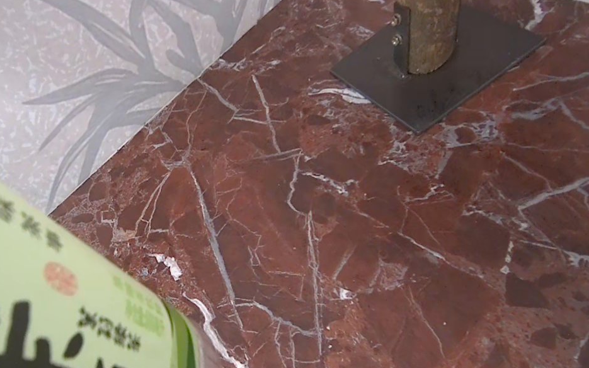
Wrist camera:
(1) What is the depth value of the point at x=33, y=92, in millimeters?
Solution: 532
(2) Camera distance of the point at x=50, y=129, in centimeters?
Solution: 57.1
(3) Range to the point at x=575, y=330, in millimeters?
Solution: 361
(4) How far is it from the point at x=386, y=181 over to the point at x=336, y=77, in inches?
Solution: 6.1
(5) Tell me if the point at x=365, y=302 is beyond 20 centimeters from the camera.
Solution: Yep.
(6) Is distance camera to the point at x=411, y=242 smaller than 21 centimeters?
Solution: Nope.
